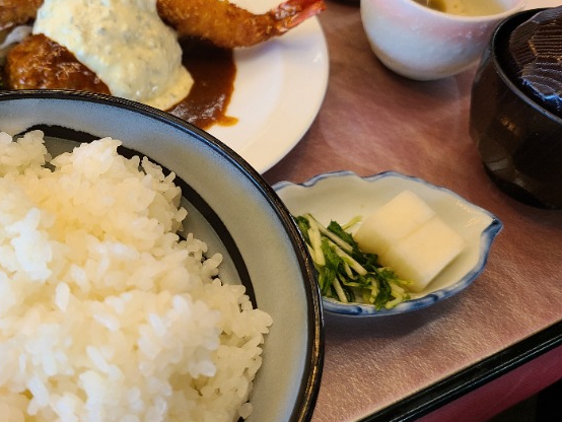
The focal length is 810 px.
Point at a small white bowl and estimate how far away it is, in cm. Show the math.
Pixel: (373, 196)
Edges: (276, 184), (485, 259)
Size in pixels = sqrt((485 - 276)**2 + (259 - 184)**2) = 222 px
Physical size ~ 8.9 cm
Depth = focal length * physical size / size in pixels = 810 * 8.9 / 222 = 32.5 cm
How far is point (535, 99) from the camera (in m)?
0.306
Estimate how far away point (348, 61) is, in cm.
41.1
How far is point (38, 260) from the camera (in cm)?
22.4
